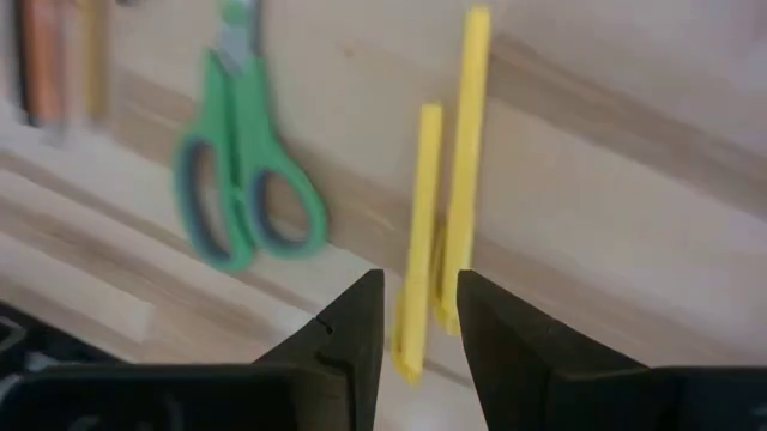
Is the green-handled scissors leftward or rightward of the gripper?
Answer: left
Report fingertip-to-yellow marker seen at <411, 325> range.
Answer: 87 mm
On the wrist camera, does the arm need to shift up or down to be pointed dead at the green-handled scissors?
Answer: up
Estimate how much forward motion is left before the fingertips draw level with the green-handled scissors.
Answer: 80 mm
